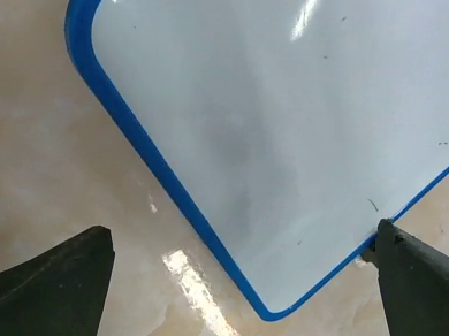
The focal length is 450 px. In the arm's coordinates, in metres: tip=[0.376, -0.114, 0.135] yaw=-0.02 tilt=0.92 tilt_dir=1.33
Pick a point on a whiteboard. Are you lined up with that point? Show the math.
Whiteboard: pixel (299, 60)
Spot straight below the gripper: (219, 227)
Error right in the picture ≈ 0.025 m
Error up in the picture ≈ 0.063 m
Picture right, in the arm's axes = (cos(yaw), sin(yaw)) = (cos(-0.02), sin(-0.02)) = (1.000, -0.020)
Picture up, in the arm's axes = (-sin(yaw), cos(yaw)) = (0.020, 1.000)
Move = error right × picture right + error up × picture up = 0.025 × (1.000, -0.020) + 0.063 × (0.020, 1.000) = (0.026, 0.062) m
Goal = tip + move = (0.376, -0.114) + (0.026, 0.062) = (0.402, -0.052) m
Length of the move = √(0.026² + 0.062²) = 0.067 m
Lined up (within 0.02 m)? 0.067 ≥ 0.02, so no
